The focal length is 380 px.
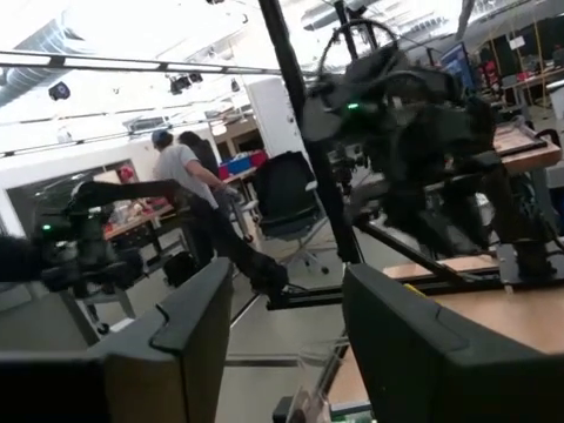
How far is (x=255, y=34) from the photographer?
5.13 meters

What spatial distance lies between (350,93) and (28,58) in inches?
122.10

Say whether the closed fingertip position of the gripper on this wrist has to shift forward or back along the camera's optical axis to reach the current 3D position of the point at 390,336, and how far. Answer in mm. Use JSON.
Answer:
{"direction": "back", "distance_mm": 33}

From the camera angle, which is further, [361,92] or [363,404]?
[363,404]

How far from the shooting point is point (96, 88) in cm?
501.6

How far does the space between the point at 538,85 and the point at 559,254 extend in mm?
5610

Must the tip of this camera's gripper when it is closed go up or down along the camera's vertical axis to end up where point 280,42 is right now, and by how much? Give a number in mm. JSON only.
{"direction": "up", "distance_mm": 395}

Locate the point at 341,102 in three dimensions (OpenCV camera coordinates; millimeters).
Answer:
(63, -118, 417)

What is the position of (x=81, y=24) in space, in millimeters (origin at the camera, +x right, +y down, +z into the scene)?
(-1708, -1600, 3106)

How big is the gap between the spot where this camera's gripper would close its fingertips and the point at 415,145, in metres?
0.34

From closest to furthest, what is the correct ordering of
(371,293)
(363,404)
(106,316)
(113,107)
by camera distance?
(371,293) < (363,404) < (106,316) < (113,107)

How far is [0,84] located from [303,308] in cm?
414.9

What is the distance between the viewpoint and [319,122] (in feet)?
1.46

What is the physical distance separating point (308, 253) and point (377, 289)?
12.411 feet

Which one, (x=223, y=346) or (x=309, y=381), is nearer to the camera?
(x=223, y=346)

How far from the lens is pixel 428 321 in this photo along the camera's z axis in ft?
0.23

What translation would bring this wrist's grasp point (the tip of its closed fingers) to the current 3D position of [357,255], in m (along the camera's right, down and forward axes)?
(0.177, 0.087, 0.821)

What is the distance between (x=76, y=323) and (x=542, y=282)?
1534mm

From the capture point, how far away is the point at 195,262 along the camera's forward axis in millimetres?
4355

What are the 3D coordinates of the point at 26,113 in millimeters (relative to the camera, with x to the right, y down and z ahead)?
(-3266, -1256, 4616)

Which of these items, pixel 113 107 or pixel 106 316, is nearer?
pixel 106 316

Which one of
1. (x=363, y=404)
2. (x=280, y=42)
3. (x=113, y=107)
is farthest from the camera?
(x=113, y=107)

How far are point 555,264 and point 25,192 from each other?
5447 mm

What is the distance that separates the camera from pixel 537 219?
74.9cm

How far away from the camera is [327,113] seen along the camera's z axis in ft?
1.42

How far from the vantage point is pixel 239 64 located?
5119 mm

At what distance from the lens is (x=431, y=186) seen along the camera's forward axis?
39.6 centimetres
